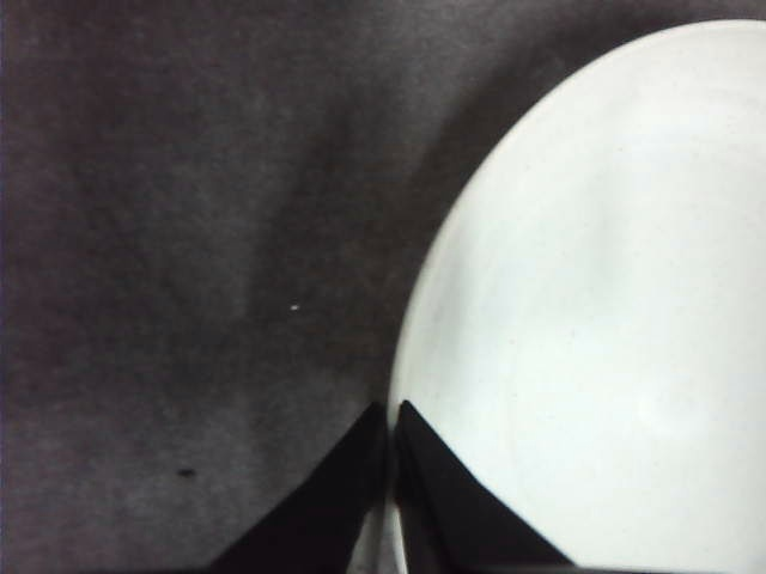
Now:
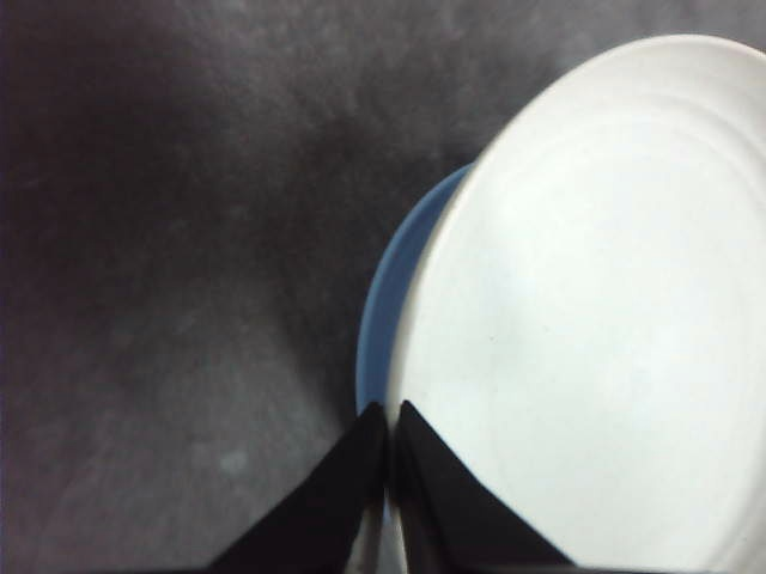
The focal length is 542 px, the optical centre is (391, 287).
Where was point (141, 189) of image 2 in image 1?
out of view
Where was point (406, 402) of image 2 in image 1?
on the gripper
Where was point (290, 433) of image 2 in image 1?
out of view
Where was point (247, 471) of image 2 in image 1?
out of view
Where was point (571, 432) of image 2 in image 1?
out of view
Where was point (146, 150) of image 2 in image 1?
out of view
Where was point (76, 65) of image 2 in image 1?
out of view
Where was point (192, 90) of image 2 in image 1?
out of view
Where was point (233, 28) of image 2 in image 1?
out of view
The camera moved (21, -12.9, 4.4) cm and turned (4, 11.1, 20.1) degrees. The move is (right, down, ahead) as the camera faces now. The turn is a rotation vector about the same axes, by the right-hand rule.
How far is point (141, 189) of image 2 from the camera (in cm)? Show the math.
In image 1: out of view, so can't triangulate
Depth ≈ 19.3 cm
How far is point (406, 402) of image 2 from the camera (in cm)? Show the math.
In image 1: it moves with the camera, so can't triangulate
Depth ≈ 12.0 cm
